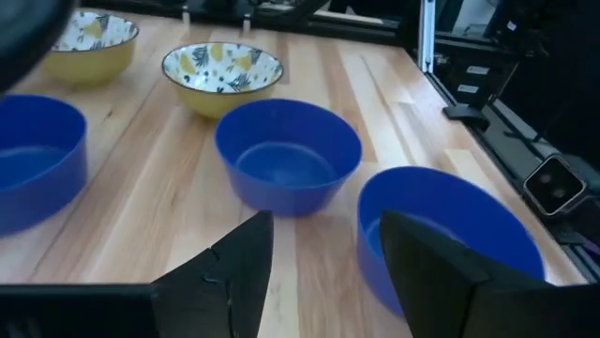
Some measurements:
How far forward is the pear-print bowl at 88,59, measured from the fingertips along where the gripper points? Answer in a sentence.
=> Counting only the direction the gripper points, the pear-print bowl at 88,59 is ahead of the jaw tips by 22.9 centimetres.
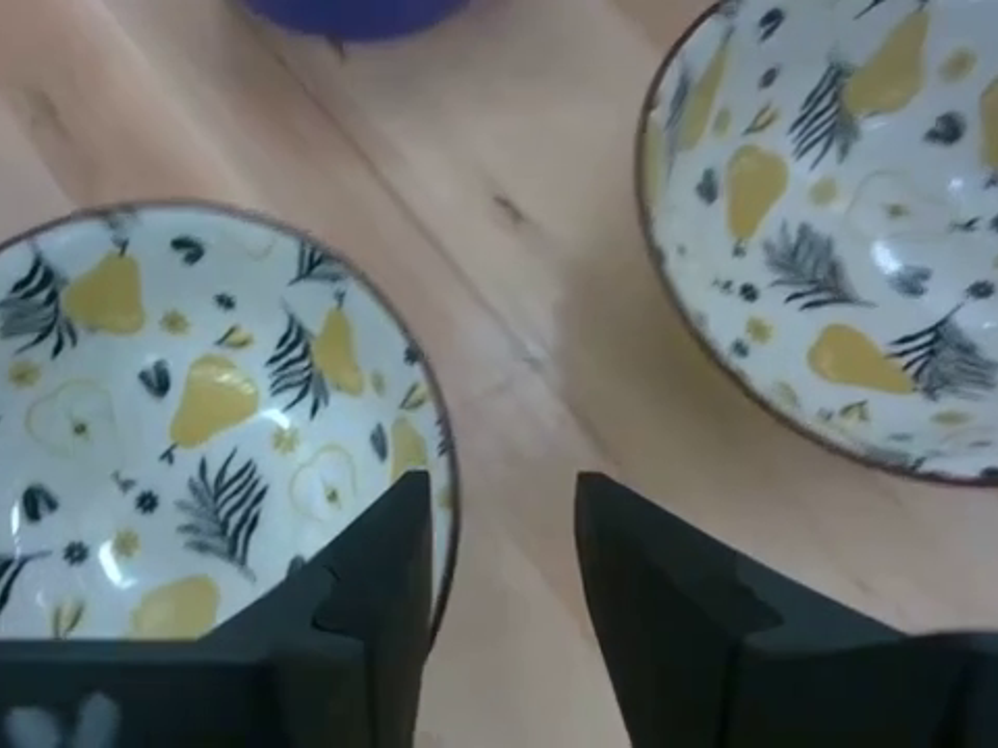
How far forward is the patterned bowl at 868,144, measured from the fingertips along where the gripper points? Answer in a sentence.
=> Counting only the direction the gripper points, the patterned bowl at 868,144 is ahead of the jaw tips by 9.4 centimetres.
